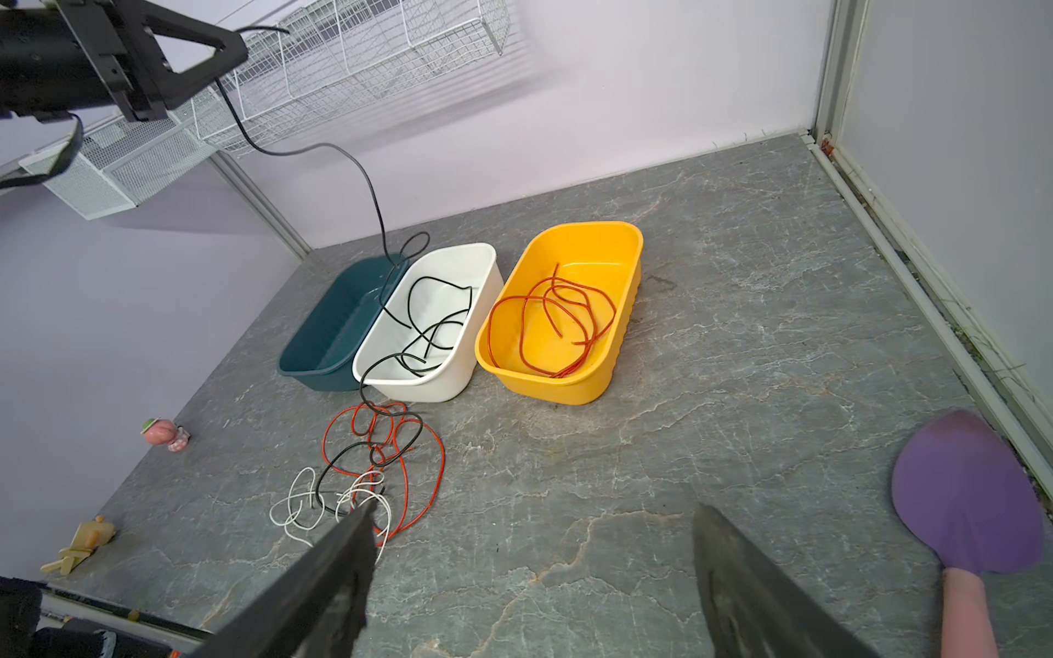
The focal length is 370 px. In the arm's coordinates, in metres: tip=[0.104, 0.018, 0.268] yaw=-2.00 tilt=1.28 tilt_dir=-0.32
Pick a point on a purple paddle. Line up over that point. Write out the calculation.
Purple paddle: pixel (969, 494)
Where the gripper would land: (651, 650)
Offset right in the image ≈ 0.233 m
Offset up in the image ≈ 0.067 m
Image right, in the arm's axes = (cos(yaw), sin(yaw)) = (cos(-2.00), sin(-2.00)) = (-0.416, -0.909)
Image up, in the arm's axes = (-sin(yaw), cos(yaw)) = (0.909, -0.416)
Move = offset right · image right + offset up · image up = 0.233 · (-0.416, -0.909) + 0.067 · (0.909, -0.416) = (-0.036, -0.240) m
Target = tip + move = (0.104, 0.018) + (-0.036, -0.240) = (0.068, -0.222) m
Distance to move = √((-0.036)² + (-0.240)²) = 0.243 m
Lined up before the move (within 0.02 m)? 0.243 ≥ 0.02, so no
